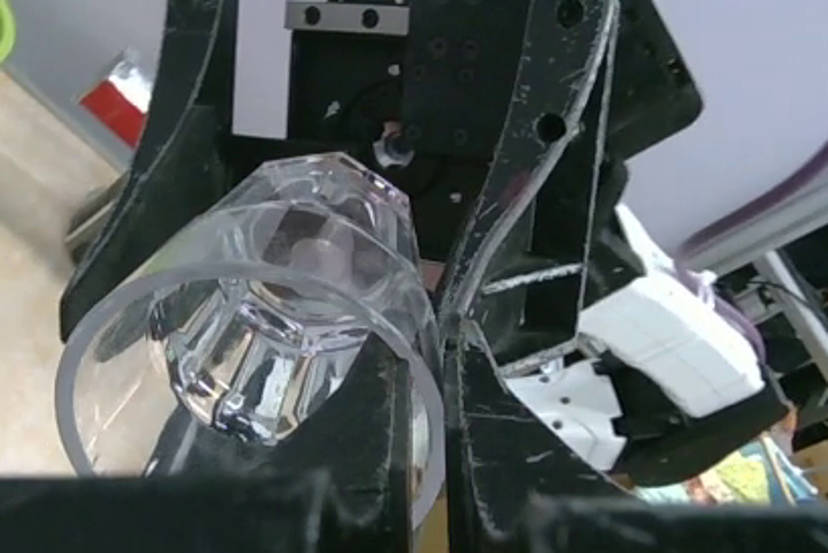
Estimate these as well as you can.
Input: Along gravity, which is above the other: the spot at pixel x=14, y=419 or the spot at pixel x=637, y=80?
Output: spot at pixel x=637, y=80
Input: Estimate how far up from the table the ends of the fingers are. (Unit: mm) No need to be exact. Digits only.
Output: 407
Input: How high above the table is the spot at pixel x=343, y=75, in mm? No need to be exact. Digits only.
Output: 374
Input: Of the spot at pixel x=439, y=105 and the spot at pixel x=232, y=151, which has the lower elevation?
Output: spot at pixel x=232, y=151
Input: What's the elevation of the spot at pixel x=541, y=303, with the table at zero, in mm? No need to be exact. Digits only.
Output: 400
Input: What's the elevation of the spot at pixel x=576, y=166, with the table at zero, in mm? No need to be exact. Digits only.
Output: 428
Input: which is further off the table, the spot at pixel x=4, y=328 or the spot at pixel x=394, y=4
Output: spot at pixel x=394, y=4
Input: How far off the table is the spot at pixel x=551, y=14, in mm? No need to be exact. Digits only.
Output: 444
